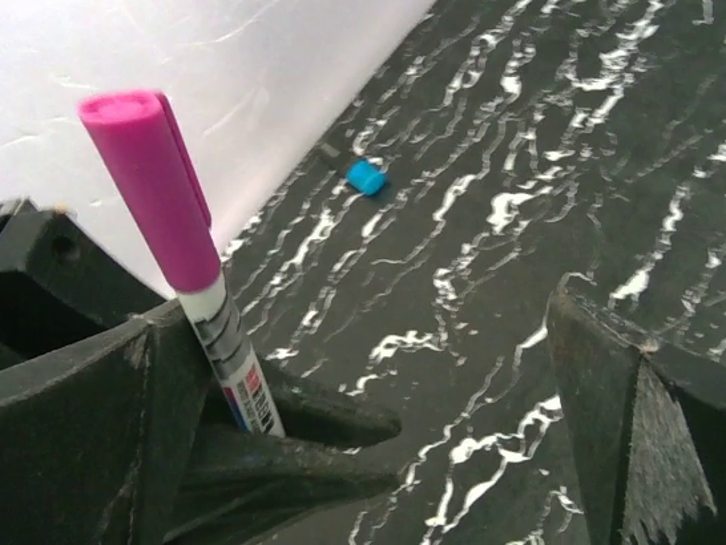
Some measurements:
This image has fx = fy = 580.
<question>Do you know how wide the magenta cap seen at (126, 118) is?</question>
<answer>Edge to edge, the magenta cap seen at (126, 118) spans 1.2 centimeters.</answer>
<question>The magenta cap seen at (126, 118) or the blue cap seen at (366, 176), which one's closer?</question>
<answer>Of the blue cap seen at (366, 176) and the magenta cap seen at (126, 118), the lower depth value goes to the magenta cap.</answer>
